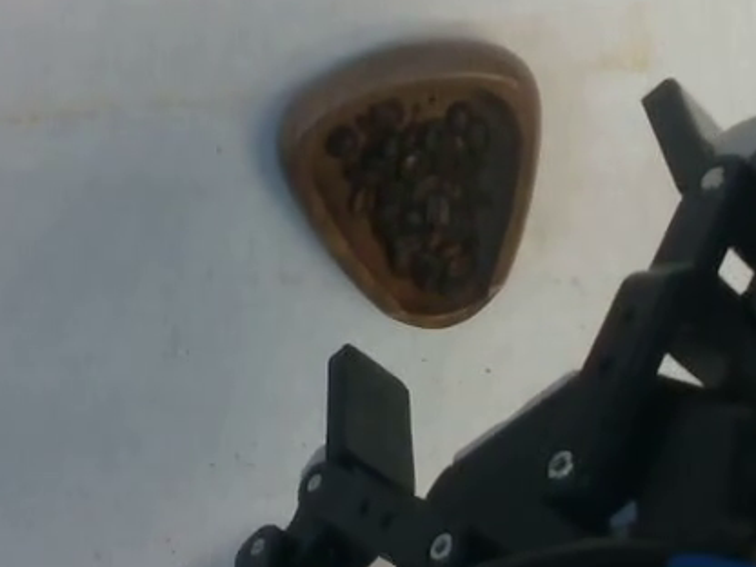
How wide does the cup measure?
A) 72 millimeters
B) 108 millimeters
=> A
